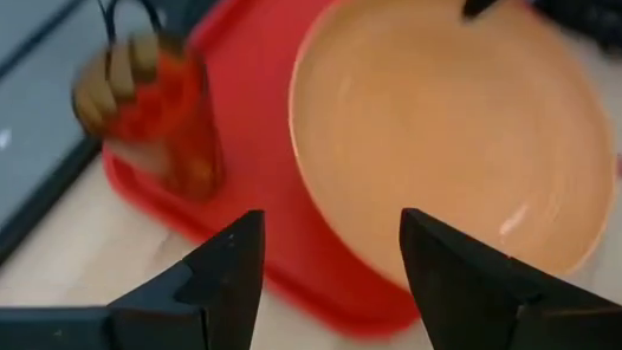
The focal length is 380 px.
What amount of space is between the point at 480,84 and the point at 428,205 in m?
0.117

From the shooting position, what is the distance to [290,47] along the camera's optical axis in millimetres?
450

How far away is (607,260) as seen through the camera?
0.372 metres

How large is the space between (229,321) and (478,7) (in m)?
0.326

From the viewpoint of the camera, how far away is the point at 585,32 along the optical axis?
46.5 cm

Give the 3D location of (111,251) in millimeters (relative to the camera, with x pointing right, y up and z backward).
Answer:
(-191, -73, -360)

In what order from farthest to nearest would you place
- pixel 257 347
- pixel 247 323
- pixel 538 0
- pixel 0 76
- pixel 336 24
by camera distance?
pixel 0 76 → pixel 538 0 → pixel 257 347 → pixel 336 24 → pixel 247 323

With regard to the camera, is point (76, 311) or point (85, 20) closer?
point (76, 311)

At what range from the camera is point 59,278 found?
34.8 cm

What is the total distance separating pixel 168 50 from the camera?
0.876 feet

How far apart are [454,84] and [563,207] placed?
0.414 feet

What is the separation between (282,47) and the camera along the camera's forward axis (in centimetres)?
45.0

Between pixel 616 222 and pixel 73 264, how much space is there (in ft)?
1.735

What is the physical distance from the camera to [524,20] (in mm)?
319

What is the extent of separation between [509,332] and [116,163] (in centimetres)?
38.7

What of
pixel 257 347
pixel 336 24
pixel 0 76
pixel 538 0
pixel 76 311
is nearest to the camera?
pixel 76 311

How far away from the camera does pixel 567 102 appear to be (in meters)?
0.314

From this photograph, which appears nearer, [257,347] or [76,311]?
[76,311]

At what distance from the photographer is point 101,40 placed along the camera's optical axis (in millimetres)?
1415

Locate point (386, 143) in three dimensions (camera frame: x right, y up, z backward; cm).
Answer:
(5.9, 2.5, -30.3)

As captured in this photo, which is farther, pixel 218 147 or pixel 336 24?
pixel 218 147

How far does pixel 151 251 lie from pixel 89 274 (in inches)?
2.36

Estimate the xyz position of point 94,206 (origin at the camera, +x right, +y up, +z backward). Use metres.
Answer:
(-0.217, -0.031, -0.375)
